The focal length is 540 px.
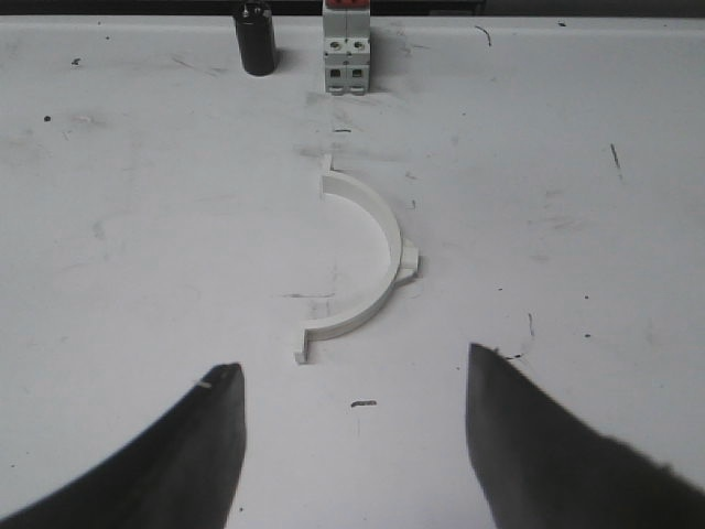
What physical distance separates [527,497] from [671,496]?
0.94 inches

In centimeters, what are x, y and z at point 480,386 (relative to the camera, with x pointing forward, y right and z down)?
(10.5, 2.5, 2.6)

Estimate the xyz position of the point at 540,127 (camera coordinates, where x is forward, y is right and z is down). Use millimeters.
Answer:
(429, 150, -98)

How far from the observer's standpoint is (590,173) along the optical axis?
40.7cm

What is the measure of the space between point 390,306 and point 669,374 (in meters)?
0.172

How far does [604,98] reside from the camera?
444 mm

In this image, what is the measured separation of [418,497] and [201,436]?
24.4 cm

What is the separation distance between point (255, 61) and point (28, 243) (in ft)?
0.717

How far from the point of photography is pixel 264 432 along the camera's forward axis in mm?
315

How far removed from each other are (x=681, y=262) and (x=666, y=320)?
47 millimetres

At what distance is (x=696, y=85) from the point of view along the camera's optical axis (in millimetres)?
452

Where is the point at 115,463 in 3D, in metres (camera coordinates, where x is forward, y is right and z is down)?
(0.077, -0.033, 0.030)

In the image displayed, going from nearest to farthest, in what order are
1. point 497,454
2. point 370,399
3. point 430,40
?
point 497,454, point 370,399, point 430,40

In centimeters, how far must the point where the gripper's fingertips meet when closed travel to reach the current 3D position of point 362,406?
21.4

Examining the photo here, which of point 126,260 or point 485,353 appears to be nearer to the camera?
point 485,353

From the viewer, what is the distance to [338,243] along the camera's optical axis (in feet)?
1.240

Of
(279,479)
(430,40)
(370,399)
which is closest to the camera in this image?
(279,479)

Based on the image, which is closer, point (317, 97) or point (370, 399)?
point (370, 399)

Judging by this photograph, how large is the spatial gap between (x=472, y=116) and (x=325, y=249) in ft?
0.550

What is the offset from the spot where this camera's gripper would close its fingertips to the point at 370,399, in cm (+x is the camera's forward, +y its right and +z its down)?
(20.7, 1.0, 5.6)

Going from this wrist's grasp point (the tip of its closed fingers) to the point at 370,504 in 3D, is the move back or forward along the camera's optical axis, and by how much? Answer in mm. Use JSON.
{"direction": "forward", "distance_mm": 180}

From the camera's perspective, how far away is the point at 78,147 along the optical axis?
1.377 ft

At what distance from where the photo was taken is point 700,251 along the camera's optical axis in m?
0.373

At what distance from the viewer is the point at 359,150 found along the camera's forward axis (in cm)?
41.9

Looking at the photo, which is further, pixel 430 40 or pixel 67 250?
pixel 430 40

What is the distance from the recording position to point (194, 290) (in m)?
0.360

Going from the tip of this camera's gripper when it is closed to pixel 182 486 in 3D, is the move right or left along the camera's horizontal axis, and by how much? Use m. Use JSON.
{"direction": "left", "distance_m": 0.027}
